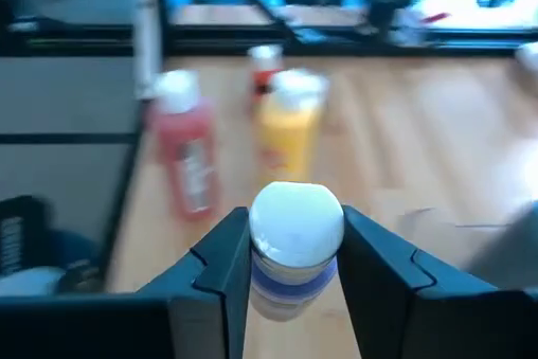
> If a second camera were placed far out along the first camera's view direction, facing back at it, which object would it see as closer, the red paint bottle at (182,113) or the white cap at (296,209)?
Options: the red paint bottle | the white cap
the red paint bottle
> Want the red paint bottle at (182,113) farther from the image centre? Push it from which side, right or left?
Options: left | right
right
> Would sliding the yellow paint bottle at (291,106) a little rightward in the image bring it nearer to the red paint bottle at (182,113)?
Options: no | yes
no
> If a waterline drawn on the image rose steadily from its bottom edge, which of the white cap at (296,209) or the yellow paint bottle at (291,106) would it reach first?
Options: the yellow paint bottle | the white cap
the white cap
> If someone wrote a plus sign in front of their answer for the length of the red paint bottle at (182,113) minus the length of the white cap at (296,209), did they err?
Options: yes | no
no
> After exchanging the positions of the red paint bottle at (182,113) and the white cap at (296,209), would the camera see the white cap at (296,209) as the more distant of the two?
Options: no | yes
yes
